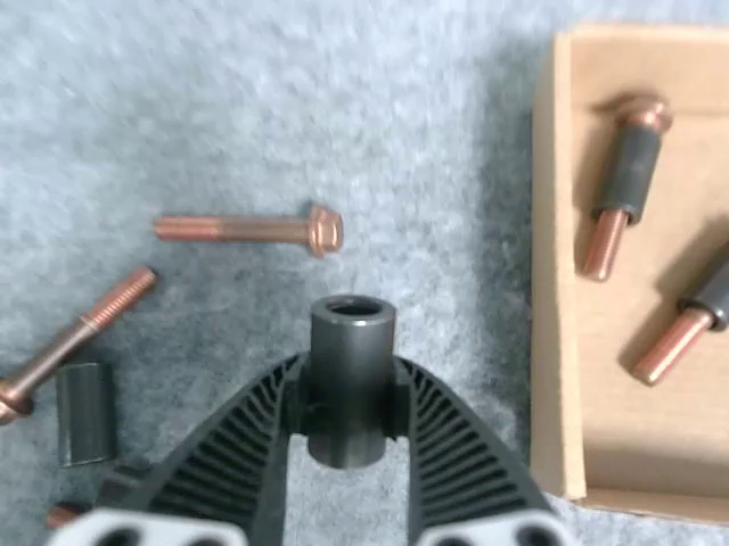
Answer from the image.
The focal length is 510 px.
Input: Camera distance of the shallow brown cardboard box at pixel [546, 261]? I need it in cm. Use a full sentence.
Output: In camera coordinates, the shallow brown cardboard box at pixel [546, 261] has a depth of 17.0 centimetres.
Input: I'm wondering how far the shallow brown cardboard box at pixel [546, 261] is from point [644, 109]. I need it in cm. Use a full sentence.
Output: In the real scene, point [644, 109] and the shallow brown cardboard box at pixel [546, 261] are separated by 7.4 centimetres, point to point.
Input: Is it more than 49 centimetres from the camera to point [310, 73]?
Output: no
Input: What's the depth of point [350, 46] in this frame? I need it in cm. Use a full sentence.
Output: In camera coordinates, point [350, 46] has a depth of 22.4 centimetres.
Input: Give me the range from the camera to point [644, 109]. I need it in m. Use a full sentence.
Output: Point [644, 109] sits 0.191 metres from the camera.
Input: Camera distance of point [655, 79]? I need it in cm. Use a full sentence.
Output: The camera sees point [655, 79] at a depth of 19.2 centimetres.
